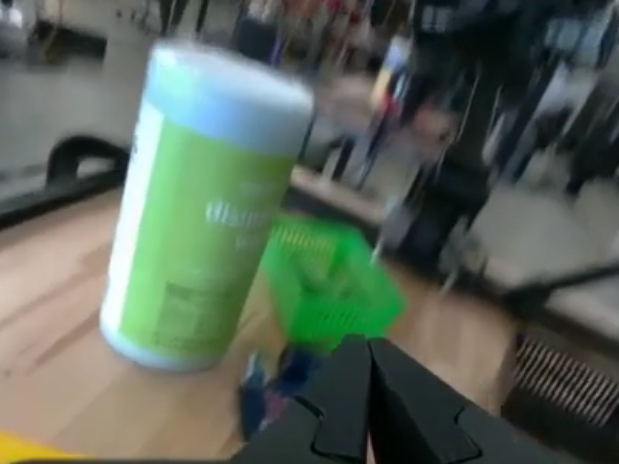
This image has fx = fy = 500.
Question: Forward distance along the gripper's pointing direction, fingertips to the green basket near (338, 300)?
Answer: about 329 mm

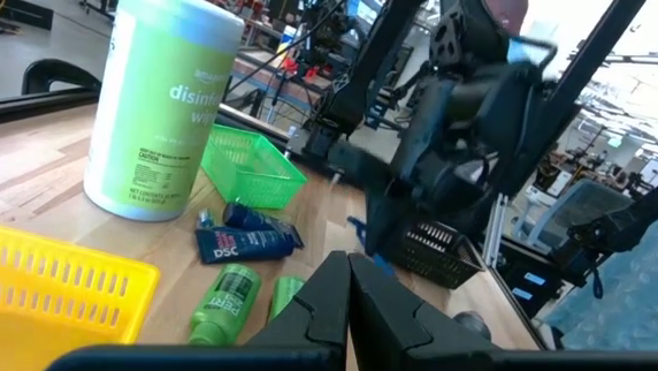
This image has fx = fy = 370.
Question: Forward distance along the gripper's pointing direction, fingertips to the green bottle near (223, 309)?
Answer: about 153 mm

